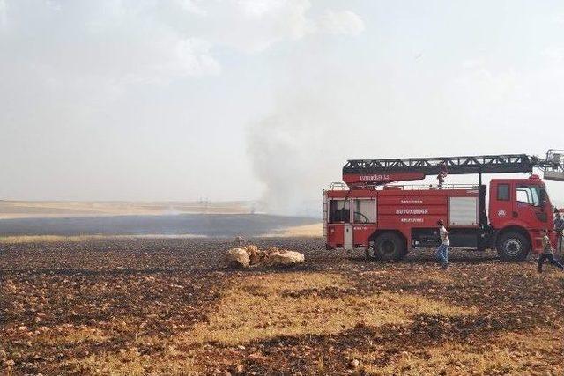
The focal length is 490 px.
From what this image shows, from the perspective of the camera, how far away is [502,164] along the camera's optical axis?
2248 centimetres

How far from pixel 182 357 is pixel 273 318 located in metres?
3.19

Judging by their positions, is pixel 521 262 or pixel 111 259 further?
pixel 111 259

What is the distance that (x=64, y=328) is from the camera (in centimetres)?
1030

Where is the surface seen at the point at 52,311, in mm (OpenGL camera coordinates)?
(-5642, -3032, -12008)

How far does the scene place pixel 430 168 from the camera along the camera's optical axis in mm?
23031

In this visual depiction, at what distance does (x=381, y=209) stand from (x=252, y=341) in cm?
1379

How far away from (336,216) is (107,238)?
2869 centimetres

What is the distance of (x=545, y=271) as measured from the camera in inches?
693

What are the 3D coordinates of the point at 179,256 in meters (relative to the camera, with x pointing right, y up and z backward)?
(-5.46, -3.65, -25.97)

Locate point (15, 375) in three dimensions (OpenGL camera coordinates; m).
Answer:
(-4.07, -2.87, -7.46)

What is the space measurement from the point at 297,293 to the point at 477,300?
187 inches

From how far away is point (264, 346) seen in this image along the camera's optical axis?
879 cm

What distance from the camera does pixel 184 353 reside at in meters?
8.38

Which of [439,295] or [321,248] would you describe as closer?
[439,295]

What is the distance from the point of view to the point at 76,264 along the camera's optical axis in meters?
22.2

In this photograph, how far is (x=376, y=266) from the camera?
779 inches

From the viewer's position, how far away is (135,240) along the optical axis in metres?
40.0

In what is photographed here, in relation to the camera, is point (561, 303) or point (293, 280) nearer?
point (561, 303)

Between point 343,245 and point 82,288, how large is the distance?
11.1m

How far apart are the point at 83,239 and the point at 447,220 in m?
30.7

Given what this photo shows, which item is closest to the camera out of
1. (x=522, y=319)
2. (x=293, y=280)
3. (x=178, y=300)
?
(x=522, y=319)

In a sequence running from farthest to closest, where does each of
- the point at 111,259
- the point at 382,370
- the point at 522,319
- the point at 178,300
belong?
the point at 111,259 > the point at 178,300 > the point at 522,319 > the point at 382,370
